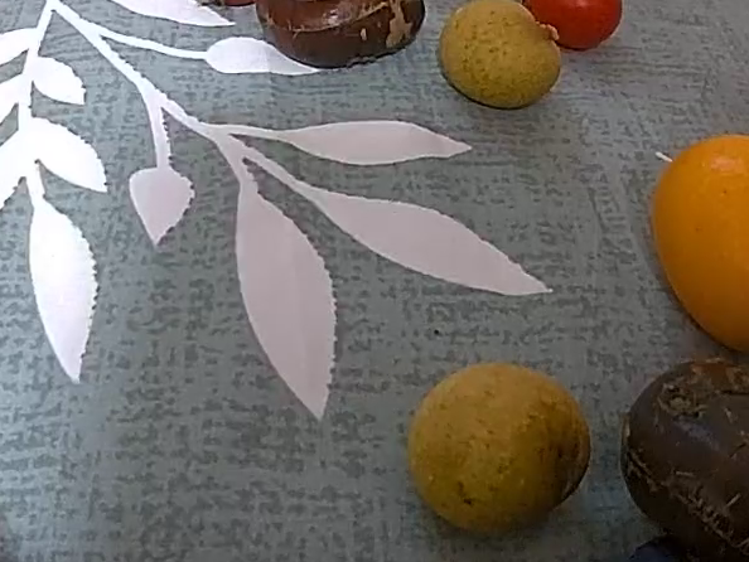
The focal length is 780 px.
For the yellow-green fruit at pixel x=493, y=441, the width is 2.7 cm.
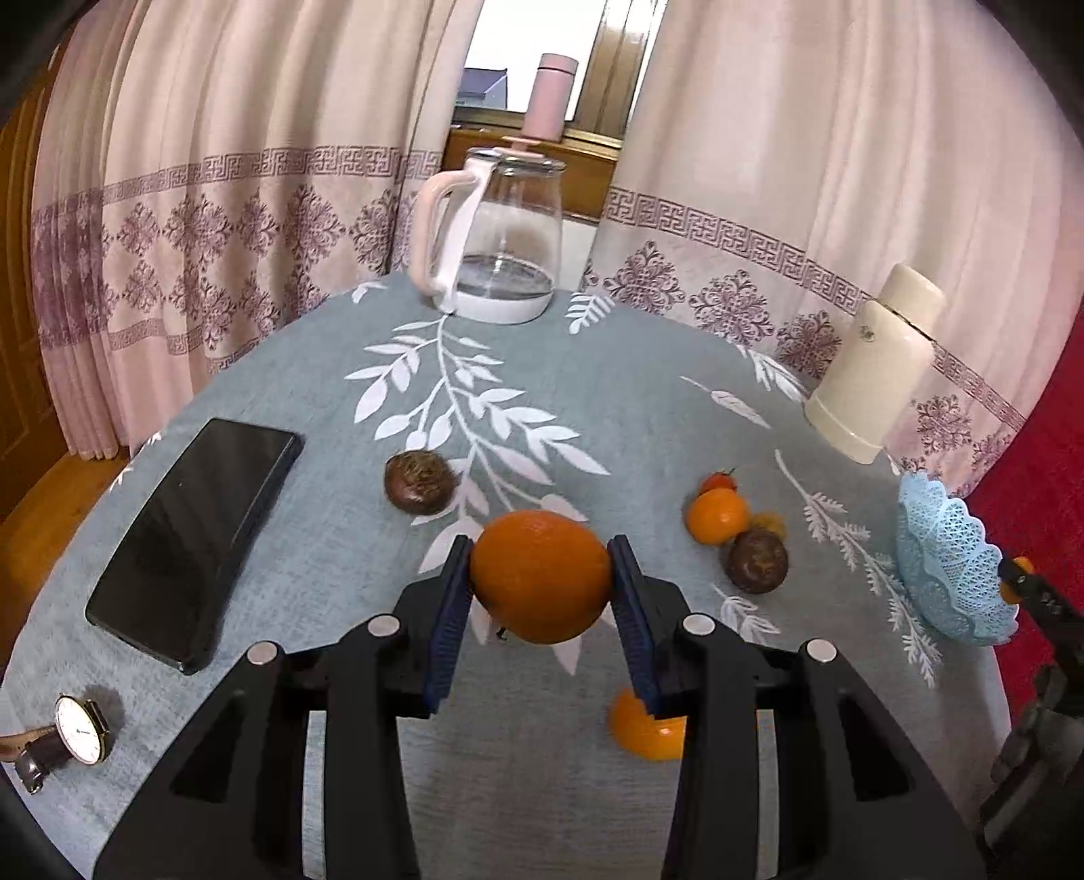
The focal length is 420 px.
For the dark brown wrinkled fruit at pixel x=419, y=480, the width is 4.1 cm.
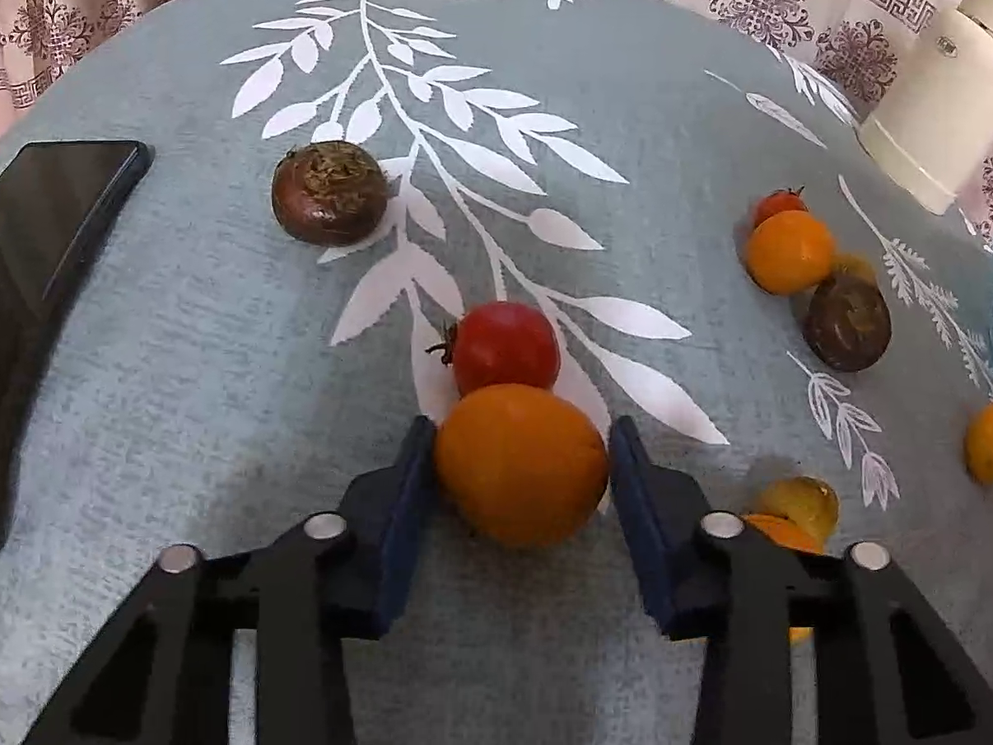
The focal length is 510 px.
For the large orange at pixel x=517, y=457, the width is 3.8 cm.
